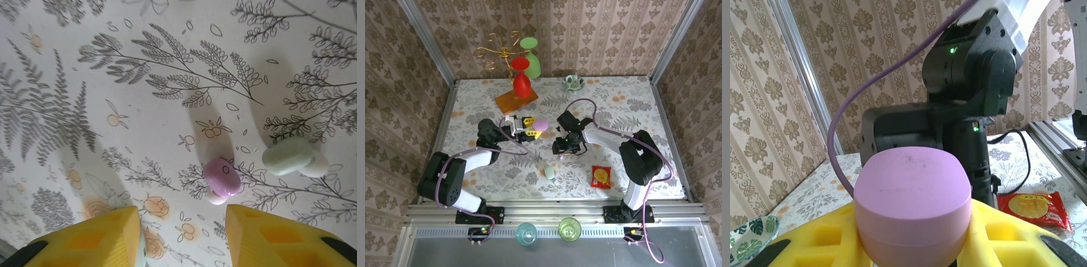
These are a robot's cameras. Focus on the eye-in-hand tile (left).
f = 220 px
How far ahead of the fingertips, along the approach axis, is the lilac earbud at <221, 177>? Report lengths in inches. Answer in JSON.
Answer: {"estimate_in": 0.8}
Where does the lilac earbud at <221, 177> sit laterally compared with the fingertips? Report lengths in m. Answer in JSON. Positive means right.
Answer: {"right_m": 0.020}
